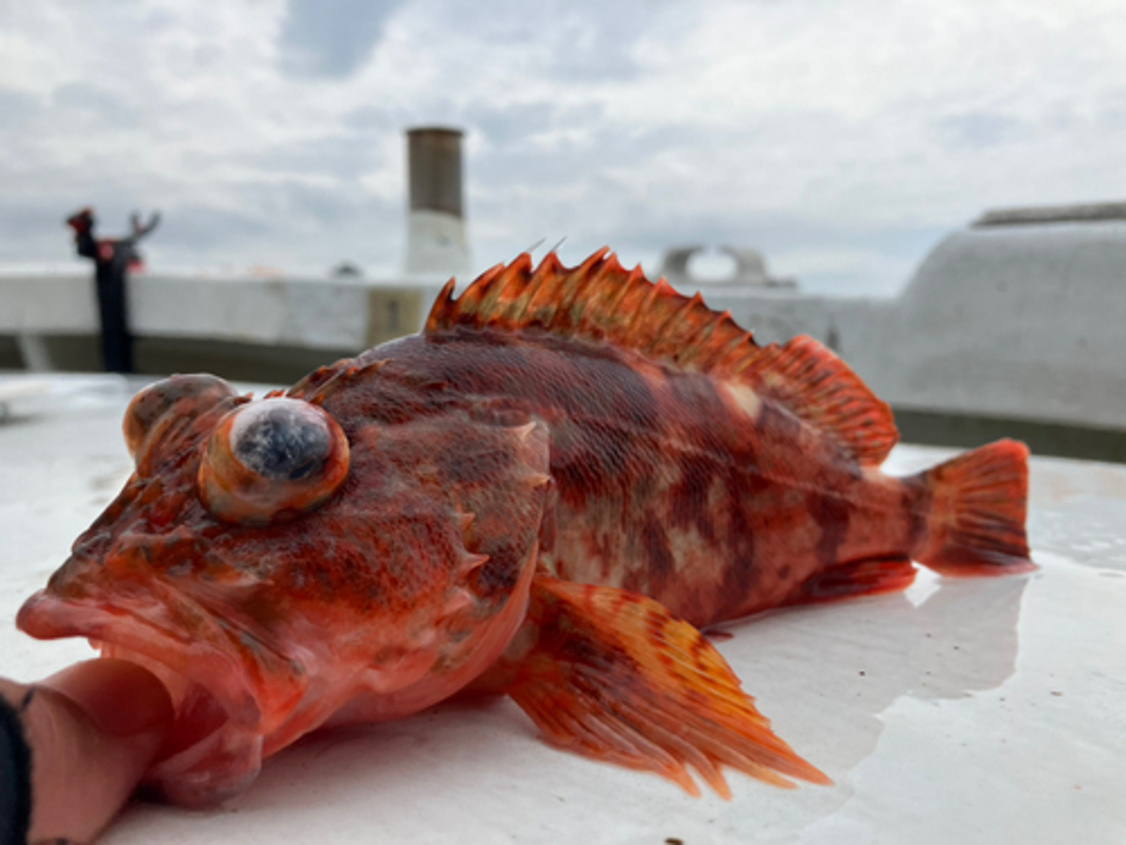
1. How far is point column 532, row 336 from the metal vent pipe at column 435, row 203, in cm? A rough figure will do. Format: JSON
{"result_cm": 198}
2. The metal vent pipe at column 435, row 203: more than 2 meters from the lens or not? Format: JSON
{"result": true}
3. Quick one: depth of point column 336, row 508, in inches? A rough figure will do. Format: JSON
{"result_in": 13}
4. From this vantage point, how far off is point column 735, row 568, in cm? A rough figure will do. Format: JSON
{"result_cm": 45}
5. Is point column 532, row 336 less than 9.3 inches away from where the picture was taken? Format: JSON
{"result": false}
